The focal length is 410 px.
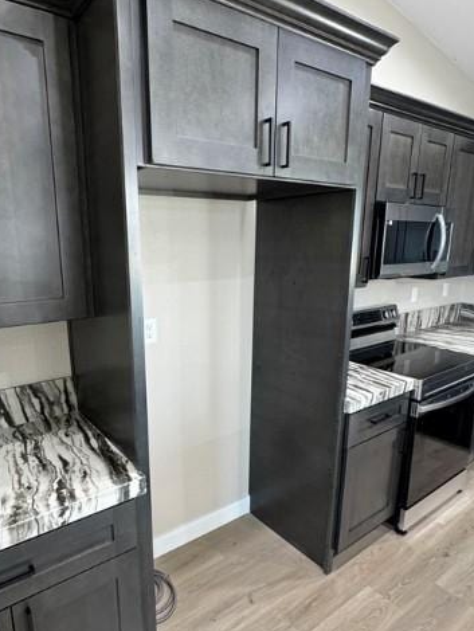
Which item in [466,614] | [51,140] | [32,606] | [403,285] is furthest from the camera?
[403,285]

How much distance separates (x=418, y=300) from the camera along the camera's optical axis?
3.47m

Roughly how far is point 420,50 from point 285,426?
8.52ft

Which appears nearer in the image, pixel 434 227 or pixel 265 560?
pixel 265 560

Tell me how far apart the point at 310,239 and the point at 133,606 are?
5.35 ft

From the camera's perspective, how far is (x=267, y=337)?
2.27m

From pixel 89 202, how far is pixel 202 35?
23.3 inches

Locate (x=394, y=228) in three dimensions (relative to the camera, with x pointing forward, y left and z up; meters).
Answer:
(2.40, -0.85, 0.47)

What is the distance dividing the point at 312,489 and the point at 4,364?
5.18ft

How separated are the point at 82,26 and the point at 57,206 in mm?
530

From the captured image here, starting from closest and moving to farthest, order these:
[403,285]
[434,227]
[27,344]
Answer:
1. [27,344]
2. [434,227]
3. [403,285]

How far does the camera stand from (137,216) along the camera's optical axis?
116 cm

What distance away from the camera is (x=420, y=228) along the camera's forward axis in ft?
8.43

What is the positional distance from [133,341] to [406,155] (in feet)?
6.74

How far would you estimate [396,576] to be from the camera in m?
2.13

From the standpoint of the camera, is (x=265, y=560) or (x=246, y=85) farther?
(x=265, y=560)

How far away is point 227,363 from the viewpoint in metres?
2.28

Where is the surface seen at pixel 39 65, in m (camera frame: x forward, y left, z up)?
(1.23, 0.60, 0.75)

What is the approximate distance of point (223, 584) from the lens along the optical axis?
2.01 metres

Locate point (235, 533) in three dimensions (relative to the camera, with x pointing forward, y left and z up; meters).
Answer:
(2.36, 0.02, -1.29)

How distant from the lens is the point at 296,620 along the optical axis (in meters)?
1.84

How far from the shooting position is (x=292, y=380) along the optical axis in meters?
2.15

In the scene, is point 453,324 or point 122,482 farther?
point 453,324
